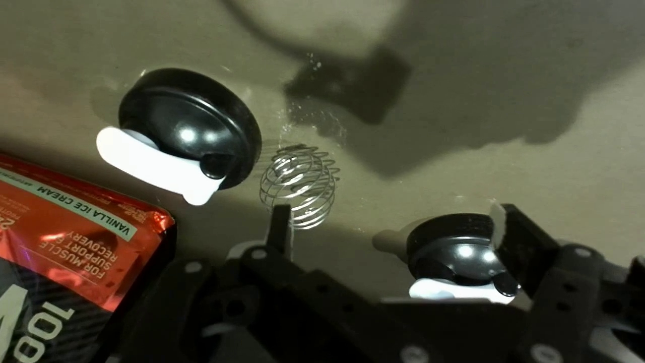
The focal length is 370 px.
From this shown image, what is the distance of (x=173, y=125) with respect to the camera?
0.770ft

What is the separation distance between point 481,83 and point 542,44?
34 millimetres

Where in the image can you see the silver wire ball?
(298,187)

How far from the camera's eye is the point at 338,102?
234mm

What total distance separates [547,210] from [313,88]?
19.4 centimetres

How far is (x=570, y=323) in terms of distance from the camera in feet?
0.26

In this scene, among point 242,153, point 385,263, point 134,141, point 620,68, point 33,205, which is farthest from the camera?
point 385,263

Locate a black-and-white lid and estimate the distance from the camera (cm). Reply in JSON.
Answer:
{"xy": [189, 126], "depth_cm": 23.5}

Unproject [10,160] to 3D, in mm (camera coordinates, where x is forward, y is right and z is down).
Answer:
(325, -276, -19)

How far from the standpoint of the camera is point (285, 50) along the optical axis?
0.21 meters

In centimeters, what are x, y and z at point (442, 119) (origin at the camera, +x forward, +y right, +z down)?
(23.0, 7.3, -3.9)

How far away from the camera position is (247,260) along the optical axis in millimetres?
112

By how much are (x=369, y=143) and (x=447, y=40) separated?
0.09 m

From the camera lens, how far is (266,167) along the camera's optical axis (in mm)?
290

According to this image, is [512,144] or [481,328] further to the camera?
[512,144]

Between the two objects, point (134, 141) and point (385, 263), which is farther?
point (385, 263)

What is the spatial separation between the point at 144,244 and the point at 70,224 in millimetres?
60

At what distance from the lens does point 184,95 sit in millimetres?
230

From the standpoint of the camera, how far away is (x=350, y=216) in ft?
1.05
